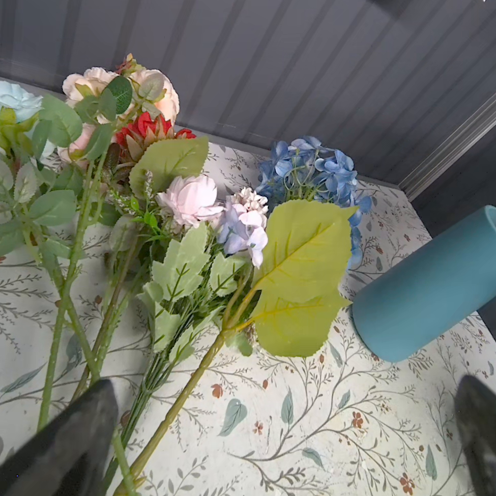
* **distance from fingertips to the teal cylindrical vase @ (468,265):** 33cm
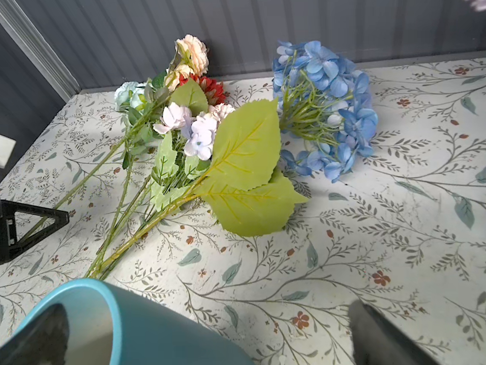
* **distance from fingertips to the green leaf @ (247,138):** 26cm
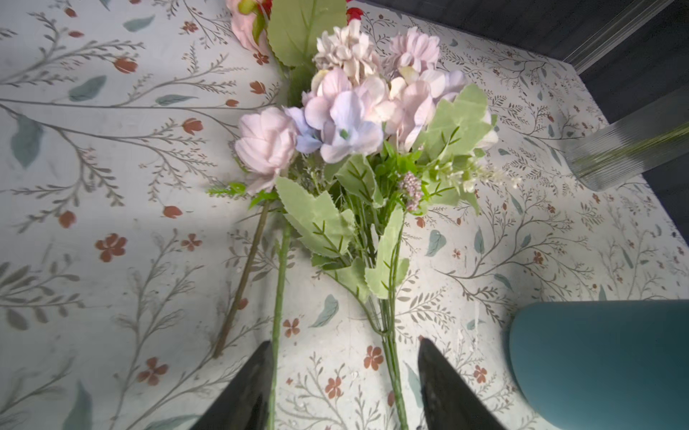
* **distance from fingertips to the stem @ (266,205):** 13cm
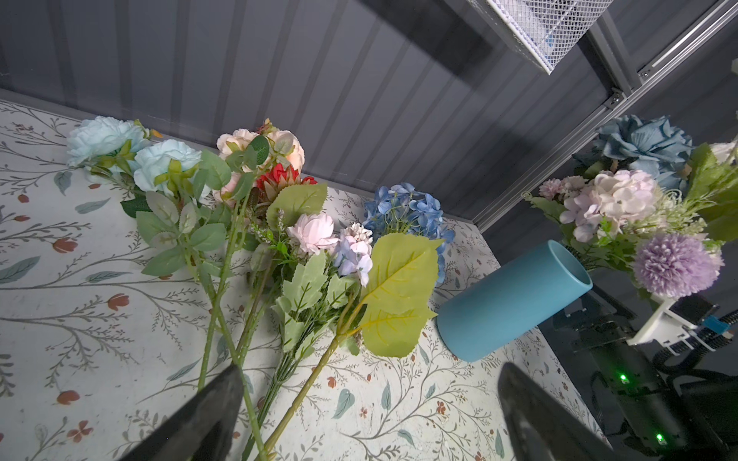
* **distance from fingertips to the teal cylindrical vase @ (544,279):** 32cm
